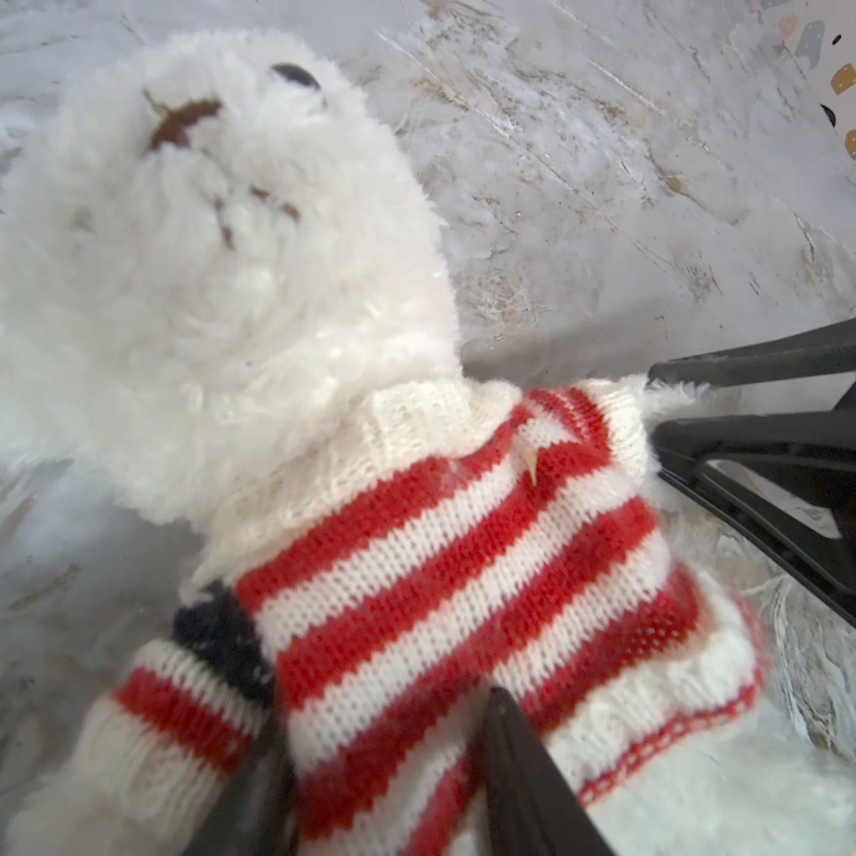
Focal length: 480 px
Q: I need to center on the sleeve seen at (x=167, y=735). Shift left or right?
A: Left, no doubt.
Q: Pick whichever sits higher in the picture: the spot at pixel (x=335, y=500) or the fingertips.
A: The spot at pixel (x=335, y=500) is higher in the picture.
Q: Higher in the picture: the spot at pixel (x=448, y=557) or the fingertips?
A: In the picture, the spot at pixel (x=448, y=557) appears higher than the fingertips.
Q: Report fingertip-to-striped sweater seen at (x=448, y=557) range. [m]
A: Around 0.034m, I'd say.
